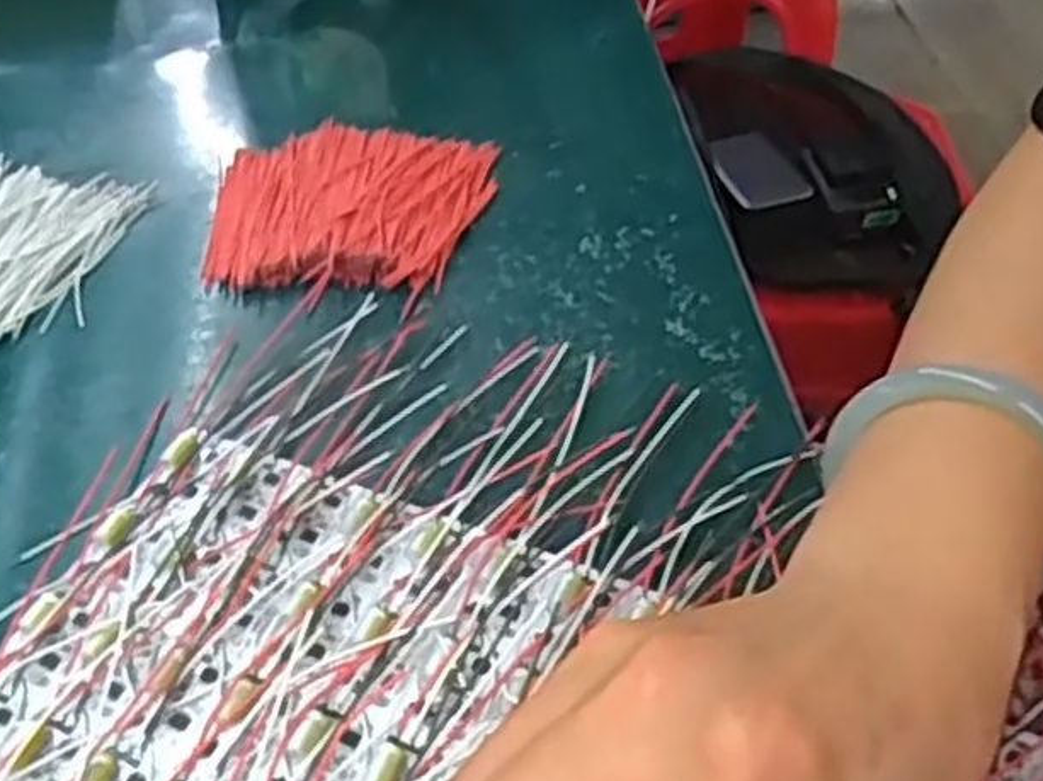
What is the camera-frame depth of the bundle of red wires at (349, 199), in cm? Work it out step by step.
Edges: (213, 206), (488, 206)
Actual span parallel to the image plane: about 11.0 cm
Span in pixels = 488 - 213 = 275 px
Focal length: about 1160 px
Depth = focal length * actual span / span in pixels = 1160 * 11.0 / 275 = 46.4 cm
